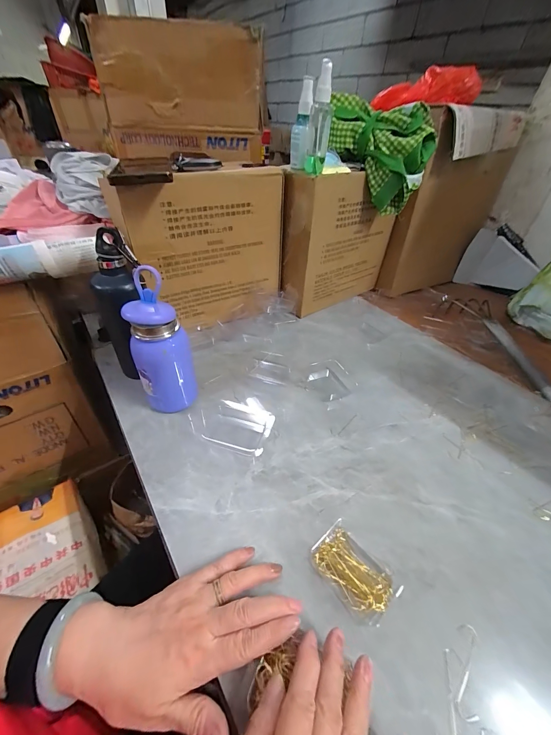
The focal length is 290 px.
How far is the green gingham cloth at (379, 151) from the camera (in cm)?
55.8
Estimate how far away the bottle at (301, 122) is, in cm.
49.8
